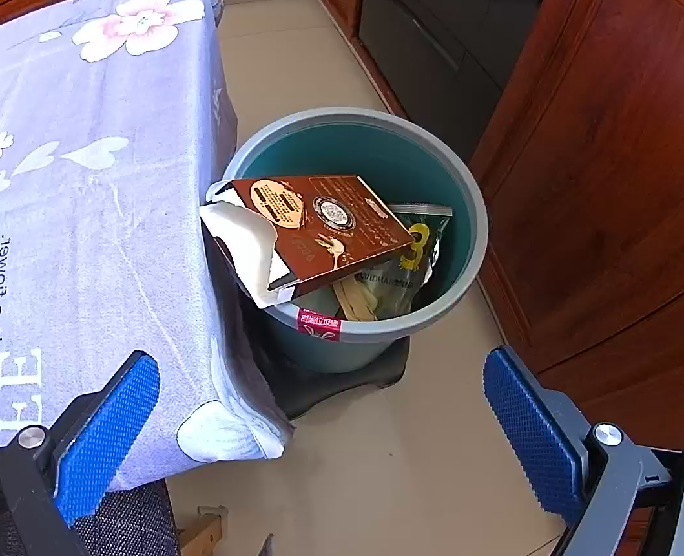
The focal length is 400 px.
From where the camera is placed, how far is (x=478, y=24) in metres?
0.491

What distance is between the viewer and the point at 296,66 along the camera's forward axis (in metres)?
1.036

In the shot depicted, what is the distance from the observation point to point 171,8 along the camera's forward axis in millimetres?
363

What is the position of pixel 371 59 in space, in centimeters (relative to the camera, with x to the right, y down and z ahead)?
(8.4, -56.8, 92.7)

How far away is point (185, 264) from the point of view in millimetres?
228

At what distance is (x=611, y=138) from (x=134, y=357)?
0.467m

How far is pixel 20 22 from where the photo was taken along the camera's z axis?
0.351 m

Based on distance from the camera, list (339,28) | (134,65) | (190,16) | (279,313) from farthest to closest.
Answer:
(339,28) → (190,16) → (134,65) → (279,313)

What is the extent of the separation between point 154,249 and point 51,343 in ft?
0.301

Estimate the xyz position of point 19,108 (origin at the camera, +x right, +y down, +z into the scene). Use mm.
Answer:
(-325, -163, 274)

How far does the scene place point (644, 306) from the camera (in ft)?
1.169

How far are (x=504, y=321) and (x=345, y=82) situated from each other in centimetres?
77.2

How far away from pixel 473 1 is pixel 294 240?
49.5 centimetres

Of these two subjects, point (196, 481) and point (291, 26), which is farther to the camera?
point (291, 26)

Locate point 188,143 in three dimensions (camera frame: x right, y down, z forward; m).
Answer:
(-0.115, -0.100, 0.270)

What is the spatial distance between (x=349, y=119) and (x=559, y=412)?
354mm

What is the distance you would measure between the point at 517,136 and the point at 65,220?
550mm

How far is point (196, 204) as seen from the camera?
0.249m

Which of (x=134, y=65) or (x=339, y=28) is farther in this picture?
(x=339, y=28)

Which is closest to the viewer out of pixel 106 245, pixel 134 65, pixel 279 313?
pixel 106 245

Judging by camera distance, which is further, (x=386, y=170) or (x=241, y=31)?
(x=241, y=31)

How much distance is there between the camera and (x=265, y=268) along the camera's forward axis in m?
0.268

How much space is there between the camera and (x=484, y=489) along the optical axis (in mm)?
620
